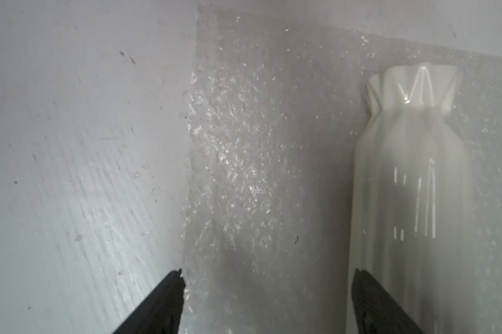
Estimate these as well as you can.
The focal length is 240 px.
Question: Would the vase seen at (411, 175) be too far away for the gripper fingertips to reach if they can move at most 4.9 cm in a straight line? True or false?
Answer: True

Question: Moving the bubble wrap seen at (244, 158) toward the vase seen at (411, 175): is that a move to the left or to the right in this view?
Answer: Right

